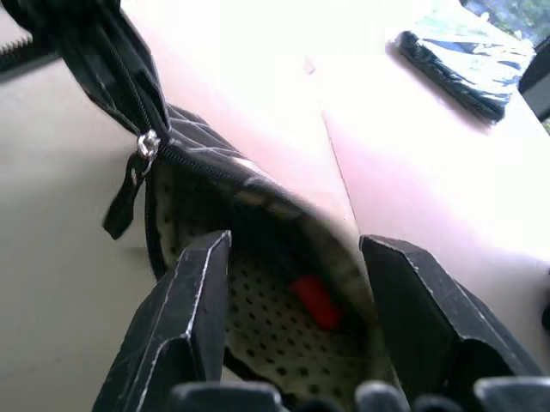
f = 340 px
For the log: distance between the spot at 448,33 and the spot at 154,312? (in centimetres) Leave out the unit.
60.2

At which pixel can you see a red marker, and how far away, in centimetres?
317,302, 20.4 cm

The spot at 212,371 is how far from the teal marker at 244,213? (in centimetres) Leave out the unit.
no teal marker in this image

